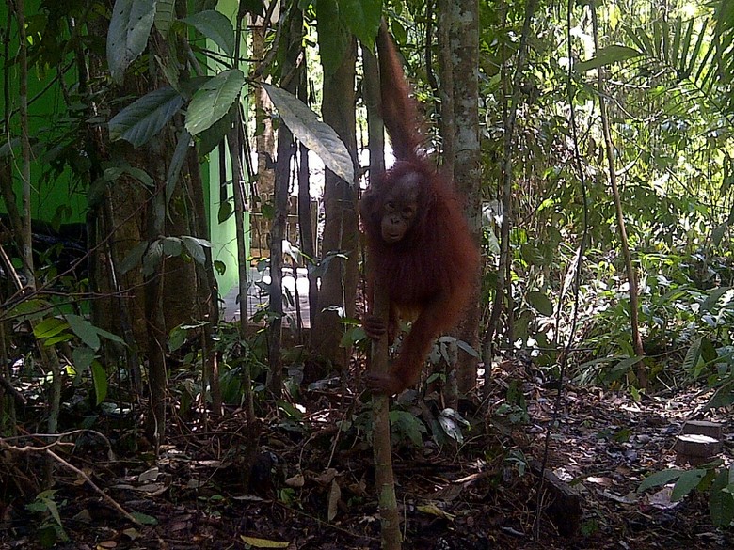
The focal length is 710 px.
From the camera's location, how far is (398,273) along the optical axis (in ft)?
8.72

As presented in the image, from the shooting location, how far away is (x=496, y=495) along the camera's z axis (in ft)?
9.95

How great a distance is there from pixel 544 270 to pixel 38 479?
13.3 ft

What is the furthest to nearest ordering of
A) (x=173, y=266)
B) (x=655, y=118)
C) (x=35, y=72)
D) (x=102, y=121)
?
(x=655, y=118)
(x=35, y=72)
(x=173, y=266)
(x=102, y=121)

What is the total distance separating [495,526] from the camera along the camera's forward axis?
9.37 ft

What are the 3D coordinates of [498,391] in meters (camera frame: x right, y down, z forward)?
(0.79, 0.70, 4.25)

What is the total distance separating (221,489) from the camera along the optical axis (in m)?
2.81

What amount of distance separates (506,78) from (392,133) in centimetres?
196

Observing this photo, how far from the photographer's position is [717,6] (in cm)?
242

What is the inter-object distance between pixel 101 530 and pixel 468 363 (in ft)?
6.18

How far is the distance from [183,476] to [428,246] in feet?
4.45

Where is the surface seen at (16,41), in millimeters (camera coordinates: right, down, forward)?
(-2624, -1747, 5305)

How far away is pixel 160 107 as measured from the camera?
165 cm

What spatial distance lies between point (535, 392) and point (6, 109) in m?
3.50

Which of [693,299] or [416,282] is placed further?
[693,299]

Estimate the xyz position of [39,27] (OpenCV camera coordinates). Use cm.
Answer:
(-131, -99, 284)

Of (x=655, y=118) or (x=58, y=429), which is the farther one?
(x=655, y=118)

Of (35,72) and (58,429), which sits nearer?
(58,429)

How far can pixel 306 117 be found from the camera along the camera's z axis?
4.51 ft

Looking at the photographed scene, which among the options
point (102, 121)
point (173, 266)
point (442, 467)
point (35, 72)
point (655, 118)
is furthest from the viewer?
point (655, 118)

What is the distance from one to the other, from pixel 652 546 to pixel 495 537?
664mm

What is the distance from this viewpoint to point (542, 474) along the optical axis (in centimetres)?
253

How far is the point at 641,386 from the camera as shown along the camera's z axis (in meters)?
5.08
